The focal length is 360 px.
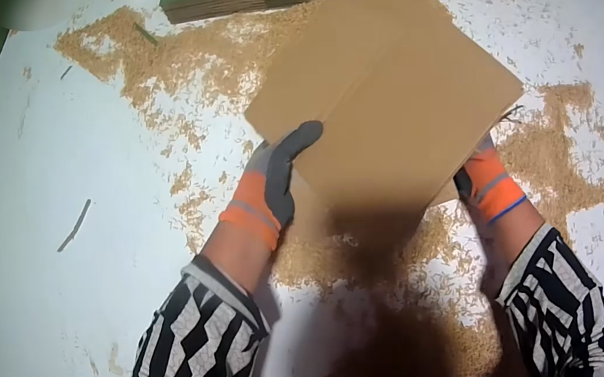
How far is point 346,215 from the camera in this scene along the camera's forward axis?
36.9 centimetres

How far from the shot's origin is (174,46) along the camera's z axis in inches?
22.22

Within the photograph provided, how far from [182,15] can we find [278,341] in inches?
21.46

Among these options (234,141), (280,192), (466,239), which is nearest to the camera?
(280,192)

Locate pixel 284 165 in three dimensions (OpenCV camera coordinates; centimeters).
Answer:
(-1.8, -2.4, 36.9)

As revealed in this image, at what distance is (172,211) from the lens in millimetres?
502

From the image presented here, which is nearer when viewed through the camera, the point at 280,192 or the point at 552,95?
the point at 280,192

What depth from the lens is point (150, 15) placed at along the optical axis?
1.971 feet

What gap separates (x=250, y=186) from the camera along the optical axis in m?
0.362

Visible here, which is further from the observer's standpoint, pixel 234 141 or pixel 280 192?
pixel 234 141

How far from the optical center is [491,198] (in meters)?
0.344

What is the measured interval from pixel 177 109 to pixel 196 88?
0.146 ft

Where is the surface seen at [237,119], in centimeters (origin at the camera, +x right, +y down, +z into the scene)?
(-9.7, -10.0, 51.7)

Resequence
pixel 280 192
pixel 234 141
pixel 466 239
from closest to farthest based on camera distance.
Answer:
pixel 280 192, pixel 466 239, pixel 234 141

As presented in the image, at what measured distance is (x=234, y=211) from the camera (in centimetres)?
35.4

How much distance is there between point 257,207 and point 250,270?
63mm

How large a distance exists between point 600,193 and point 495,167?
25.9 centimetres

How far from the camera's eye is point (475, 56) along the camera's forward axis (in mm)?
316

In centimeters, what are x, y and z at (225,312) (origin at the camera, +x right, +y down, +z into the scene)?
(-7.2, 11.4, 31.1)

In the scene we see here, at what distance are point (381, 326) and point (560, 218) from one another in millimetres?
302

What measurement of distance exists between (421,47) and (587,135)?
354mm

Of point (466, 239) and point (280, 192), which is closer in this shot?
point (280, 192)

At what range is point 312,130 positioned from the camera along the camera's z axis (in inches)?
15.19
